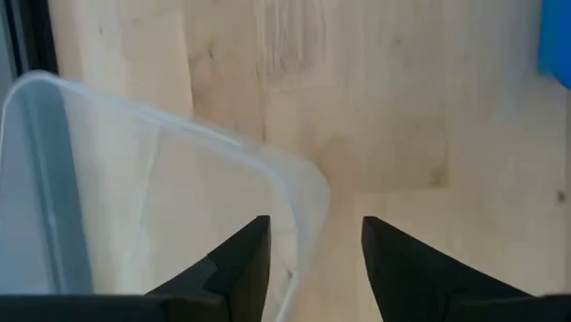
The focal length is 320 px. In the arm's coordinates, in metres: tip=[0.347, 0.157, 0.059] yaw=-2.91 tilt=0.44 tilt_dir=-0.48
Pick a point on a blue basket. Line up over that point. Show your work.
Blue basket: at (570, 20)
Spot straight below the gripper: (350, 206)
Offset right in the image: about 0.072 m
Offset up in the image: about 0.065 m
Image right, in the arm's axes = (cos(yaw), sin(yaw)) = (cos(-2.91), sin(-2.91)) = (-0.973, -0.230)
Image up, in the arm's axes = (-sin(yaw), cos(yaw)) = (0.230, -0.973)
Move = offset right * image right + offset up * image up = 0.072 * (-0.973, -0.230) + 0.065 * (0.230, -0.973) = (-0.055, -0.080) m
Goal = tip + move = (0.347, 0.157) + (-0.055, -0.080) = (0.292, 0.077) m
Length of the move = sqrt((-0.055)^2 + (-0.080)^2) = 0.097 m
Lined up before moving (within 0.02 m)? 0.097 >= 0.02, so no
